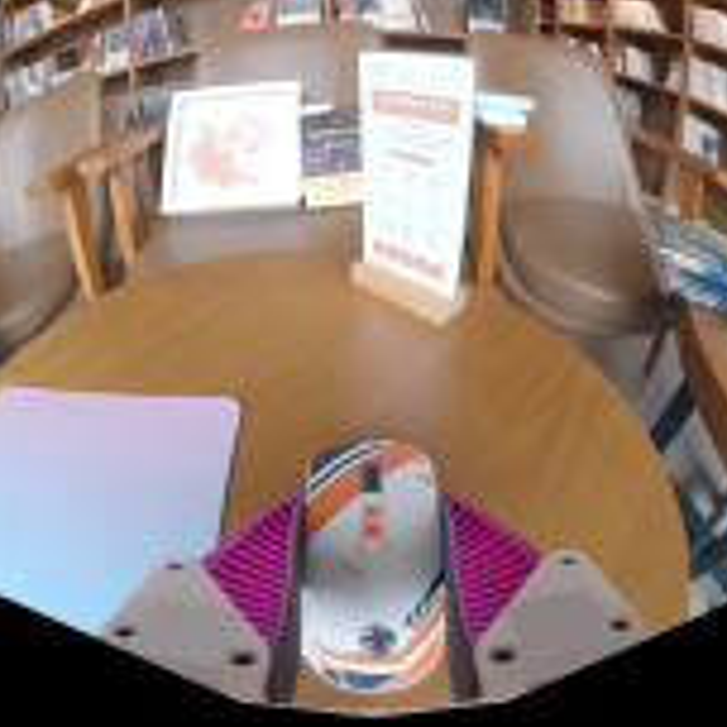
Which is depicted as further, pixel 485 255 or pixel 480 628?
pixel 485 255

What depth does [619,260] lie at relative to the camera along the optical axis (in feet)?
2.062

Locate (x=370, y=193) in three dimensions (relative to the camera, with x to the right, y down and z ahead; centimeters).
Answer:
(0.6, -14.9, 34.7)

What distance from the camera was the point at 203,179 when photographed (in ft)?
2.481

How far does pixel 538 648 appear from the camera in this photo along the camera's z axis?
6.5 centimetres

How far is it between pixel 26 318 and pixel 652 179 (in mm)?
2999

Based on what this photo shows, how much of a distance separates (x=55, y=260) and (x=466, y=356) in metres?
0.845

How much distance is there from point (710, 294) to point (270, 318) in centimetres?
49.4

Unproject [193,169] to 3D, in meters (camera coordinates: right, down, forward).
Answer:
(-0.355, -0.395, 0.749)

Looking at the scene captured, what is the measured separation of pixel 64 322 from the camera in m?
0.360

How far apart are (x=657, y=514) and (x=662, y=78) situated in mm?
2847

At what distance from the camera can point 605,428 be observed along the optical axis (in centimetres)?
26.2

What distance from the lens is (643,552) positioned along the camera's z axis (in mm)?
191

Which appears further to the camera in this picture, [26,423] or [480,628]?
[26,423]

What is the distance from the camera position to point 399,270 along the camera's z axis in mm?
372

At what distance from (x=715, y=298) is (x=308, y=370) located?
46.8 cm

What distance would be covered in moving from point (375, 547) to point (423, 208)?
26.4cm

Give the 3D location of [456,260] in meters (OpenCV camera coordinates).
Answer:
(0.073, -0.080, 0.317)

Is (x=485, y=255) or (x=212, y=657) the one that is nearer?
(x=212, y=657)

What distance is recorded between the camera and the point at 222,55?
712 mm

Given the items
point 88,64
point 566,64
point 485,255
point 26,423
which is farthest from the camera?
point 88,64

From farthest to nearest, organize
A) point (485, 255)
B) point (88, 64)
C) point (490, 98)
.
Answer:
point (88, 64), point (485, 255), point (490, 98)

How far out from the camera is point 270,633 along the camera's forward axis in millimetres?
76
